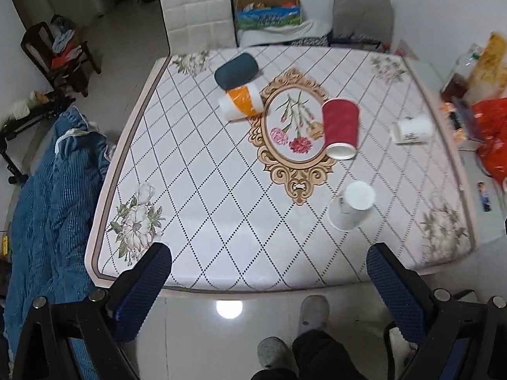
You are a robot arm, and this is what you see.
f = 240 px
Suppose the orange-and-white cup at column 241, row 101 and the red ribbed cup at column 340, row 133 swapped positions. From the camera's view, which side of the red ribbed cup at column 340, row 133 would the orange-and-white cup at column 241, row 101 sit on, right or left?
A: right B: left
A
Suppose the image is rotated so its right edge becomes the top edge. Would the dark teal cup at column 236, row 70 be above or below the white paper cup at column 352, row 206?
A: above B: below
B
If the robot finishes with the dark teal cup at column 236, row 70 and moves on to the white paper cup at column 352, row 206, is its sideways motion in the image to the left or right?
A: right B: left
A
